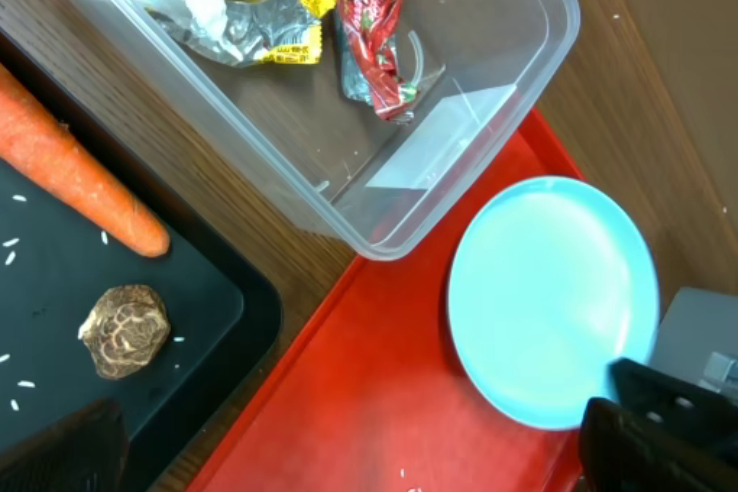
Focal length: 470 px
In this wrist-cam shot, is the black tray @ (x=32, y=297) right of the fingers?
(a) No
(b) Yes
a

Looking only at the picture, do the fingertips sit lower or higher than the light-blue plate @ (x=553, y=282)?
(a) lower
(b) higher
a

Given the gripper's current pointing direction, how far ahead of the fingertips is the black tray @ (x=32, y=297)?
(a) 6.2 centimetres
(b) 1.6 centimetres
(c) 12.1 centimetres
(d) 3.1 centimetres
c

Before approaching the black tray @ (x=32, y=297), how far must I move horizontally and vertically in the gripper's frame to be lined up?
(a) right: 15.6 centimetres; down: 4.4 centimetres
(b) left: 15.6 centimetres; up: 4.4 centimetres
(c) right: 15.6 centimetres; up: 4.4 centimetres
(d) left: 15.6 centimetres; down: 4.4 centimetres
d

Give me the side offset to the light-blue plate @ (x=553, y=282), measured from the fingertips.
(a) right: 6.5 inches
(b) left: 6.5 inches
a

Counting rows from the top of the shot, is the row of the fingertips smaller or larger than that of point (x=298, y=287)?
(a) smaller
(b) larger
b

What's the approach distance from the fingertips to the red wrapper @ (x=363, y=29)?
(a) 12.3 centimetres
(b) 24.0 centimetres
b

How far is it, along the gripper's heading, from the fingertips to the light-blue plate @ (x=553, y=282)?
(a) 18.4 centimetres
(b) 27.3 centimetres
b

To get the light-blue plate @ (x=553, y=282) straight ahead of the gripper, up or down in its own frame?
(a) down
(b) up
a

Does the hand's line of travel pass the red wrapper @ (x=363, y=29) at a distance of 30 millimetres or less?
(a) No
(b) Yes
a

